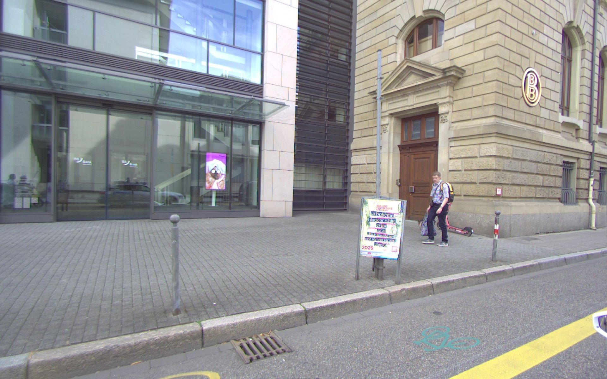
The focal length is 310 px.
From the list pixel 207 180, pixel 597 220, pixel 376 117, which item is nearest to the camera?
pixel 376 117

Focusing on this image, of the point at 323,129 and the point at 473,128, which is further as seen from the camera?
the point at 323,129

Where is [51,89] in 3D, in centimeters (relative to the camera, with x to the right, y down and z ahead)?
(-667, -257, 815)

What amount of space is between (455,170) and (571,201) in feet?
19.8

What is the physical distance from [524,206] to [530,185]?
34.4 inches

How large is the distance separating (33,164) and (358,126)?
23.7 m

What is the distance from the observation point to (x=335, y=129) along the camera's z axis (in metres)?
14.0

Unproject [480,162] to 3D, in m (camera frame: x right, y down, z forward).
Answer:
(5.34, -0.88, 9.52)

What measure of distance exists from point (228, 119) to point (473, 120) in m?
8.06

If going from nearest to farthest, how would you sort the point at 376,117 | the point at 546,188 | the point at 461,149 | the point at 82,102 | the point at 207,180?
the point at 376,117
the point at 82,102
the point at 461,149
the point at 546,188
the point at 207,180

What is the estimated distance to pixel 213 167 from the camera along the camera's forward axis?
30.7 meters

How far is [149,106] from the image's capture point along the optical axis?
9533mm

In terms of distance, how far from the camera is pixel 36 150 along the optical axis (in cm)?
2300

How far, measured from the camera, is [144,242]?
629 cm

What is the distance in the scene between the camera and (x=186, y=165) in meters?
28.7

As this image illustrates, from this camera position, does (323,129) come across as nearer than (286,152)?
No

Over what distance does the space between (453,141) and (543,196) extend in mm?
4113

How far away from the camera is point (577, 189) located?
1245cm

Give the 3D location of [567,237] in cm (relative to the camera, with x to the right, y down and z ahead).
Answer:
(811, 136, 965)

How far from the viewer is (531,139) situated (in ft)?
34.3

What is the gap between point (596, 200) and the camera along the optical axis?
13.6 meters

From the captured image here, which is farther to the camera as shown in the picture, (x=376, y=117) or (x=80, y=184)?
(x=80, y=184)

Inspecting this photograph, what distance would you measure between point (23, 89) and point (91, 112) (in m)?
17.6
